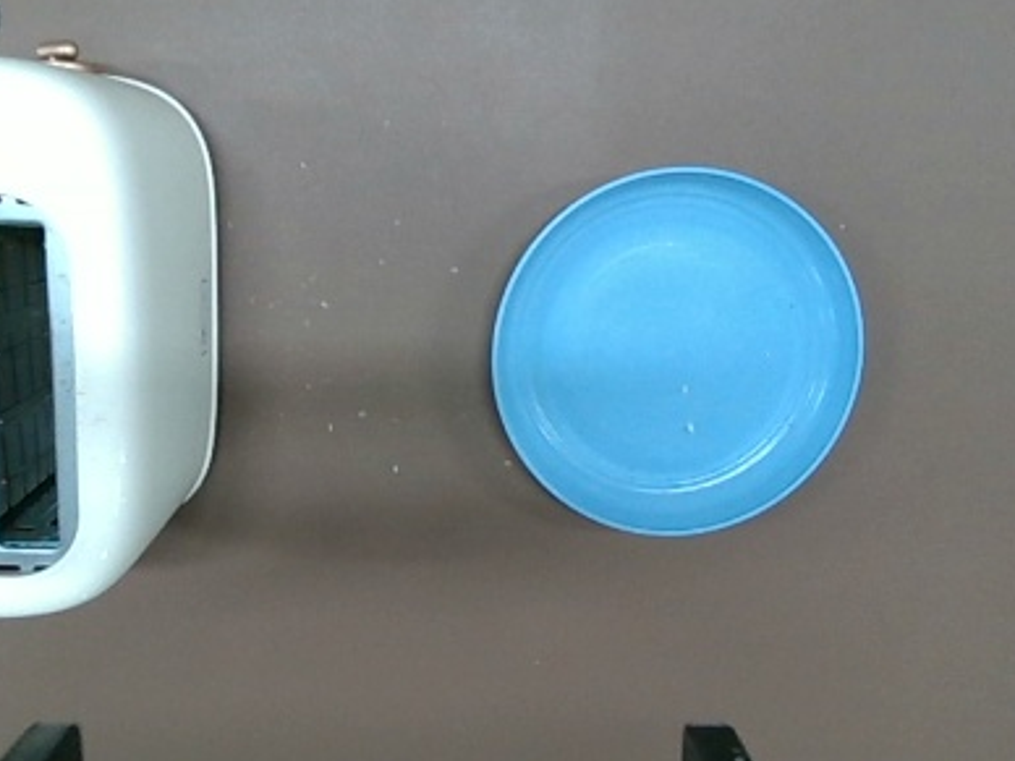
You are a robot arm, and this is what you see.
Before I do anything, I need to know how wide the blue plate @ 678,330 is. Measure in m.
around 0.198 m
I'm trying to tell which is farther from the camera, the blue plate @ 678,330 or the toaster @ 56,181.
the blue plate
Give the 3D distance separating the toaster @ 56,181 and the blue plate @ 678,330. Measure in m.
around 0.326 m
